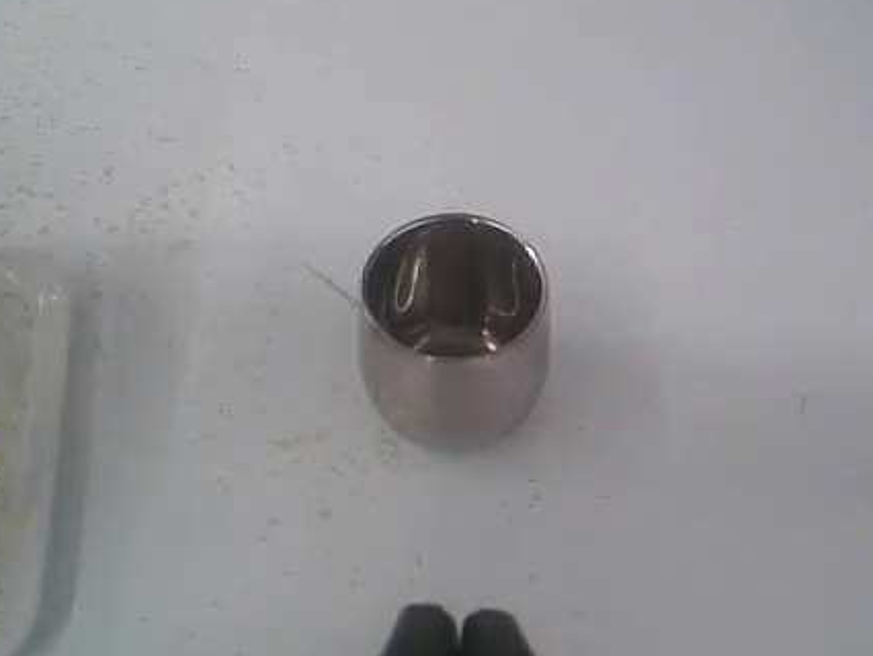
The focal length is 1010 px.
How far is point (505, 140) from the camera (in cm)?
50.7
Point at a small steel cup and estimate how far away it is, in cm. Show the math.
Location: (455, 288)
Edge pixels: (454, 214), (454, 449)
Apparent span = 449 − 214 = 235 px
True span ≈ 9.1 cm
Distance = focal length × true span ÷ apparent span = 1010 × 9.1 ÷ 235 = 39.1 cm
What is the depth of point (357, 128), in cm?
51.4
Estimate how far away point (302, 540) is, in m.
0.397
